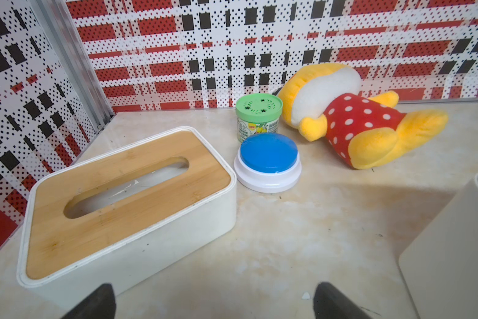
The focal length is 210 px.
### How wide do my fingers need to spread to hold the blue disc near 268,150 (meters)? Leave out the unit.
0.071

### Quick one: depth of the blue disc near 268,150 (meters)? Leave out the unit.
0.264

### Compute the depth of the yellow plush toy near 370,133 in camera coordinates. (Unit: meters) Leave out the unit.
0.221

